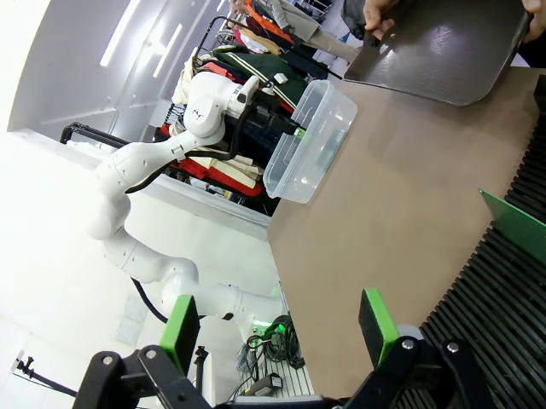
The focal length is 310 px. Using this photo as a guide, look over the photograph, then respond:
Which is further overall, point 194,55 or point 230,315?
point 194,55

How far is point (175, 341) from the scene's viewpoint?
104 millimetres

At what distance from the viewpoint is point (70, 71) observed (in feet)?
6.922

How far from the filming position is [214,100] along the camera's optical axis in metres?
0.696

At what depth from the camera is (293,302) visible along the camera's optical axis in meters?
0.667

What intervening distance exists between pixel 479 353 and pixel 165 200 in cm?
200.1

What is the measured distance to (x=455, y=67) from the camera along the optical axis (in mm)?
327

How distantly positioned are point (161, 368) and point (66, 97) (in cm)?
308.4

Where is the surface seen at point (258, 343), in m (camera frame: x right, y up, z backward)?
(-0.047, -0.425, -0.926)

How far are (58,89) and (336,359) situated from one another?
283.4 cm

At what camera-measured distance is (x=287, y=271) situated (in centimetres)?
75.8

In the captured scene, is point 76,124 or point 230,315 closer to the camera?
point 230,315

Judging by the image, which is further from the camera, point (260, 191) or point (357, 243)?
point (260, 191)

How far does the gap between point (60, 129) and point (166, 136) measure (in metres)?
1.395

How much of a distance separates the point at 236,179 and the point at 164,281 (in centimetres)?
125.5

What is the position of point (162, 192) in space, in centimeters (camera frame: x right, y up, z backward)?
(-77.7, 12.7, -206.9)

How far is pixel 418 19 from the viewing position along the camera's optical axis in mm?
443

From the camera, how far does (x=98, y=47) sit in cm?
238.0

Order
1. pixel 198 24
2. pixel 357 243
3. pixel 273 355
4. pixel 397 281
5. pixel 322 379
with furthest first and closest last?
1. pixel 198 24
2. pixel 273 355
3. pixel 357 243
4. pixel 322 379
5. pixel 397 281

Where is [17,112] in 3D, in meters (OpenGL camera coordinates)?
(-1.845, 0.708, -1.587)

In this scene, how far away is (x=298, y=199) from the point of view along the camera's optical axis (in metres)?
0.785

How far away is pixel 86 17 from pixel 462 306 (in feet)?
9.686

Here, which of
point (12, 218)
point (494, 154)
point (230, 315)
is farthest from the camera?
point (12, 218)
